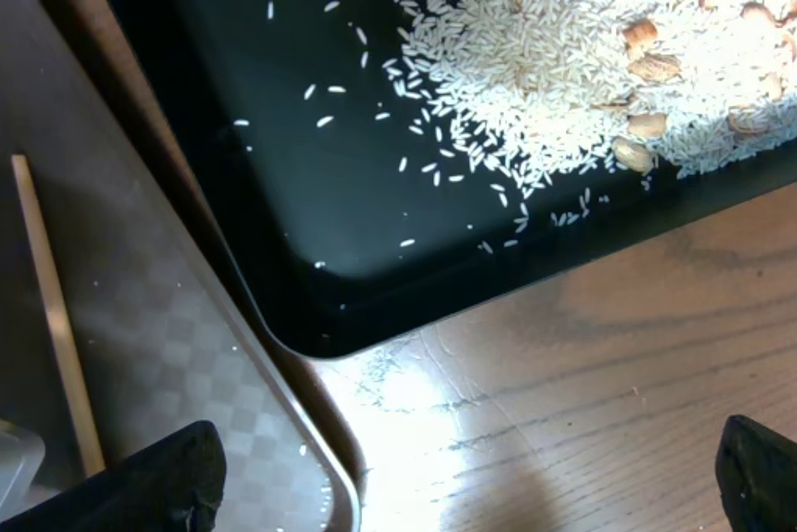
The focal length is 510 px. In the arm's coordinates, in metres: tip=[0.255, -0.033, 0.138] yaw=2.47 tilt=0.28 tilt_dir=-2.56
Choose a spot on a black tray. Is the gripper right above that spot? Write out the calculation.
Black tray: at (314, 202)
Where the gripper would land: (436, 319)
Gap right in the image ≈ -0.054 m
Gap up in the image ≈ 0.047 m
Image right, in the arm's axes = (cos(yaw), sin(yaw)) = (cos(2.47), sin(2.47)) = (-0.783, 0.622)
Image up, in the arm's axes = (-sin(yaw), cos(yaw)) = (-0.622, -0.783)
Move = gap right × image right + gap up × image up = -0.054 × (-0.783, 0.622) + 0.047 × (-0.622, -0.783) = (0.013, -0.070) m
Target = tip + move = (0.255, -0.033) + (0.013, -0.070) = (0.268, -0.103) m
Length of the move = √(0.013² + (-0.070)²) = 0.071 m
Lined up (within 0.02 m)? 0.071 ≥ 0.02, so no
